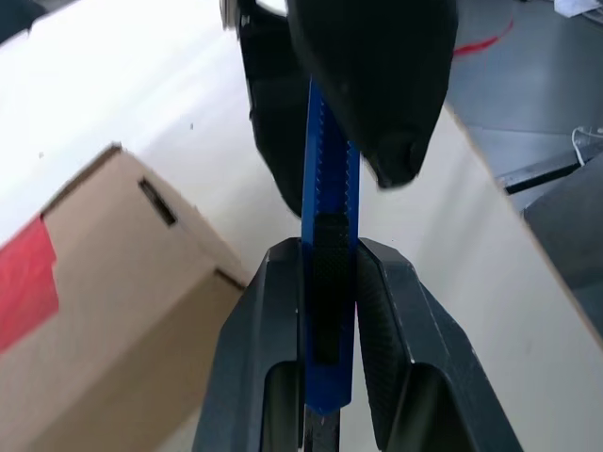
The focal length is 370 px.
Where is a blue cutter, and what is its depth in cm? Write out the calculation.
Position in the image: (330, 188)
Edge pixels: (303, 246), (357, 247)
Size in the image = sqrt((357 - 303)^2 + (247 - 246)^2) = 54 px
Actual size ≈ 1.3 cm
Depth = focal length * actual size / size in the image = 370 * 1.3 / 54 = 8.9 cm
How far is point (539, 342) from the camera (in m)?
0.125
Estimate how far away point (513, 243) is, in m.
0.149
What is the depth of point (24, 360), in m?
0.133
